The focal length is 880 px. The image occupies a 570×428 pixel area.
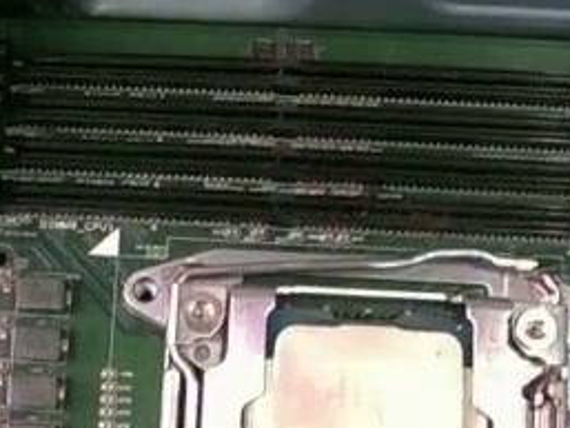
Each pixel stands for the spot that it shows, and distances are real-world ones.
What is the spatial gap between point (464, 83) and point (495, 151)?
0.017 meters

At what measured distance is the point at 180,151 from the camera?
0.194 metres

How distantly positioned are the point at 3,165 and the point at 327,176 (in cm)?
7.0

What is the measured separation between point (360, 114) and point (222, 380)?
0.066 metres

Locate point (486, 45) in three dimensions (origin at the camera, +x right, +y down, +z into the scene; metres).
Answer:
(0.044, -0.037, 0.210)

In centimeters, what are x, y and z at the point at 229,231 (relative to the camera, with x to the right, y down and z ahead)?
(-1.2, 0.4, 19.3)

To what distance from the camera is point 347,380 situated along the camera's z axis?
17.9cm

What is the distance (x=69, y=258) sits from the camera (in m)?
0.188

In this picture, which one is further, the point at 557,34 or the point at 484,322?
the point at 557,34

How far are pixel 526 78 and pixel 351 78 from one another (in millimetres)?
39

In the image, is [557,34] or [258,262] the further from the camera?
[557,34]

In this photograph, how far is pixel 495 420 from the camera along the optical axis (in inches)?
7.13

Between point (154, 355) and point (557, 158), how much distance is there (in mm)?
97

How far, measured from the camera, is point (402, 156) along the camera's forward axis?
7.83 inches

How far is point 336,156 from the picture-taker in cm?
19.6

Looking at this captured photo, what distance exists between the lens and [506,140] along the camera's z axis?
20.2cm

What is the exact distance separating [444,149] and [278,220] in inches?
1.59

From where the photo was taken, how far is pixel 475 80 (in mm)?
206

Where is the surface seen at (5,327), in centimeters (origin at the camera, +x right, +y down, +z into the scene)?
(-5.9, 2.4, 18.1)

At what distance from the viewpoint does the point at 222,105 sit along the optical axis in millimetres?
197
